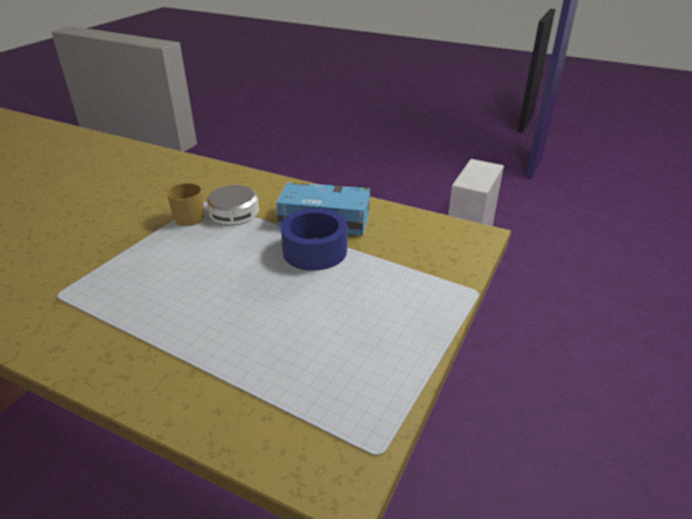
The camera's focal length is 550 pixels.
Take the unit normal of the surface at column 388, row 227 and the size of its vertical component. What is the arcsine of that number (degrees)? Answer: 90
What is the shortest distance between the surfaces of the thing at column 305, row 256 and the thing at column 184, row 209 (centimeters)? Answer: 16.0
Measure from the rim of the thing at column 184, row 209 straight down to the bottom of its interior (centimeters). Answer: 4.6
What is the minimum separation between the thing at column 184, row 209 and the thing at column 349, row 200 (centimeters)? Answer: 12.8
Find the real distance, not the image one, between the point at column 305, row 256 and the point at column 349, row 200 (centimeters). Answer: 14.2
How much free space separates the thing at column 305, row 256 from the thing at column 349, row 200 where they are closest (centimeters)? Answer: 0.6
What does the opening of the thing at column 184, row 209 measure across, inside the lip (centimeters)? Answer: 5.4
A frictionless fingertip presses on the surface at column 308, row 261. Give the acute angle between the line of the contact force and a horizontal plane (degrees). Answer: 0
